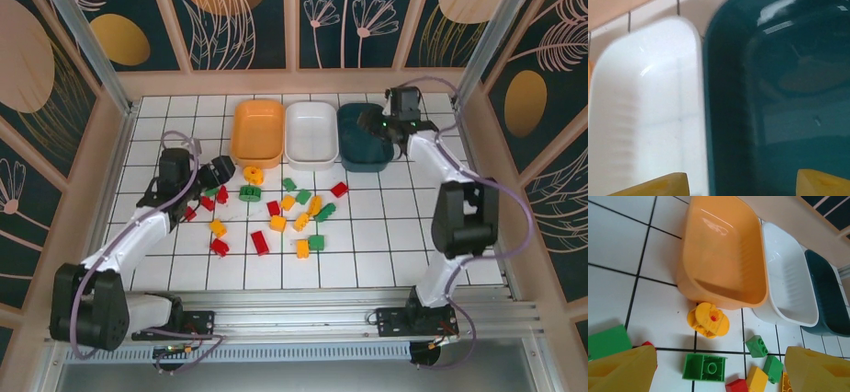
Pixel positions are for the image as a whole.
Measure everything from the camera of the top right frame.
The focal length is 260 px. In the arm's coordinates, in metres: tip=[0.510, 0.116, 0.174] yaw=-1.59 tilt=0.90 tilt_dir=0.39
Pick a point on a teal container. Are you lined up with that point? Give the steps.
Teal container: pixel (827, 94)
Where the gripper would land if lowered straight down: (821, 181)
Gap right in the picture ≈ 0.015 m
Gap up in the picture ≈ 0.077 m
Picture right, in the arm's axes = (cos(yaw), sin(yaw)) = (cos(-1.59), sin(-1.59)) = (-0.019, -1.000)
Picture up, in the arm's axes = (-sin(yaw), cos(yaw)) = (1.000, -0.019)
Move = gap right · picture right + gap up · picture up = 0.015 · (-0.019, -1.000) + 0.077 · (1.000, -0.019) = (0.077, -0.016) m
Goal = tip + move = (0.510, 0.116) + (0.077, -0.016) = (0.587, 0.100) m
Length of the move = √(0.077² + (-0.016)²) = 0.079 m
Lined up (within 0.02 m)? 0.079 ≥ 0.02, so no
